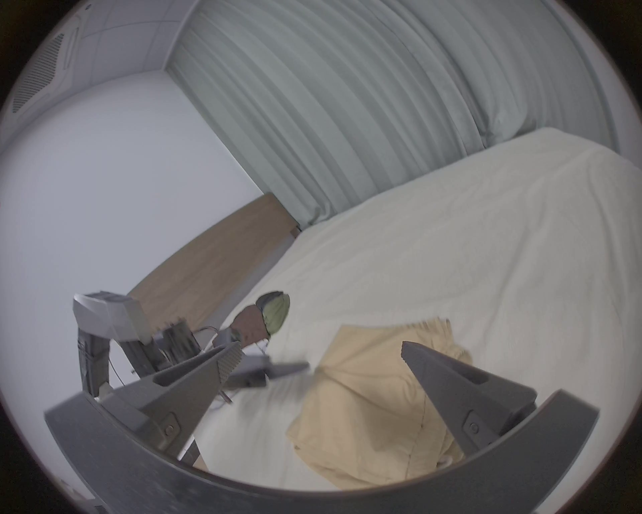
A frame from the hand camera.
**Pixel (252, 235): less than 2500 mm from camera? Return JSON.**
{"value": true}

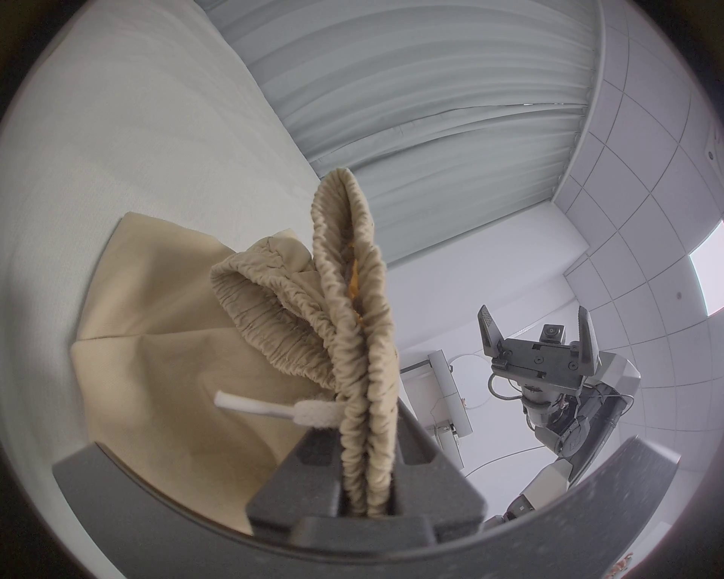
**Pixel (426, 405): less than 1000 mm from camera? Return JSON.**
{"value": false}

